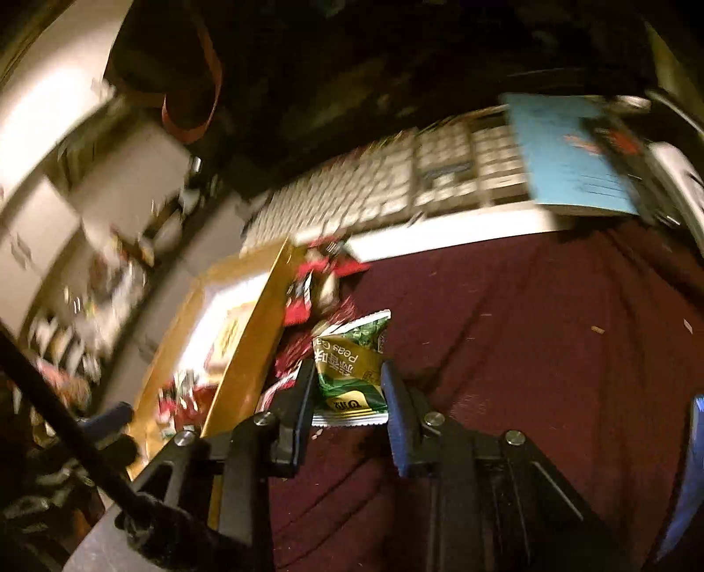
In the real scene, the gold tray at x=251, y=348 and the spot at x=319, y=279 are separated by 8.5 cm, point to point.
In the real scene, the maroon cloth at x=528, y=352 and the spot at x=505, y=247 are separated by 8.3 cm, point to point.
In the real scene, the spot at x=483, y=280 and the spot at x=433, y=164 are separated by 14.1 cm, point to point.
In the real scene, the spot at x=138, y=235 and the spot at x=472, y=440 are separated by 140.4 cm, point to point.
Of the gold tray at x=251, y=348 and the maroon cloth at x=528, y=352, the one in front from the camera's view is the maroon cloth.
